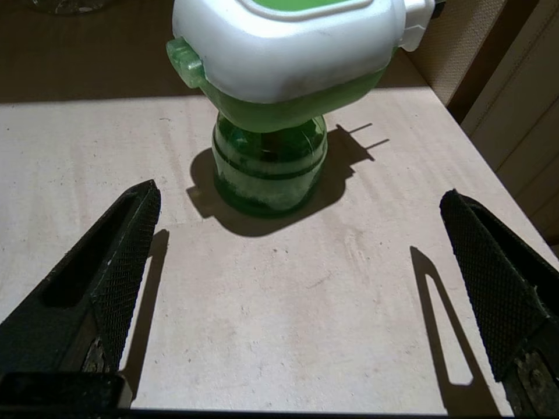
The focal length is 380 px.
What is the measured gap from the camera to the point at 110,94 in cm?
18.2

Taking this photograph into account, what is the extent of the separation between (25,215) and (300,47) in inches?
4.57

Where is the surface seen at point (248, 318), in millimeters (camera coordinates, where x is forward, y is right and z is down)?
(123, -10, 36)

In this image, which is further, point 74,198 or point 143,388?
point 74,198

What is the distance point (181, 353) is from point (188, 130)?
0.332ft

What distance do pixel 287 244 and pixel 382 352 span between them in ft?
0.162

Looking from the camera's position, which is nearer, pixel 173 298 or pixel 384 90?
pixel 173 298

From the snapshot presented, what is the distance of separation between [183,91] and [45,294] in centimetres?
14.3

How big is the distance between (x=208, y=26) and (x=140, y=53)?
5.32 inches

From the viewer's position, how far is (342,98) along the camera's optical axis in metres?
0.110

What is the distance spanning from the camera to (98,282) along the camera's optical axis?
0.240 ft

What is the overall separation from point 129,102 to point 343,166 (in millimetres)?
107

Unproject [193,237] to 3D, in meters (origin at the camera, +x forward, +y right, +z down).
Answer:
(0.139, -0.033, 0.011)

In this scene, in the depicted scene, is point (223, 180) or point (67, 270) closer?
point (67, 270)

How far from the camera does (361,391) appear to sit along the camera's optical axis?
11.2 centimetres

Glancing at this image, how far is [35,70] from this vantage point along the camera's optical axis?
18.7cm

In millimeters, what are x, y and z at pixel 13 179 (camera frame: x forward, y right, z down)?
(144, -105, -12)

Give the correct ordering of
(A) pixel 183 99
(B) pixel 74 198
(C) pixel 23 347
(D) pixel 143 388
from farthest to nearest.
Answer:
(A) pixel 183 99, (B) pixel 74 198, (D) pixel 143 388, (C) pixel 23 347

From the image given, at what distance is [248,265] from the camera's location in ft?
0.443

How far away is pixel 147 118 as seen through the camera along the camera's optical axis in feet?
0.574

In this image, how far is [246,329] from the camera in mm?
120

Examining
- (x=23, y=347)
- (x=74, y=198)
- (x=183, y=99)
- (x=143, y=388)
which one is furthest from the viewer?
(x=183, y=99)

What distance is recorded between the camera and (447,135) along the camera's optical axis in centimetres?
19.3
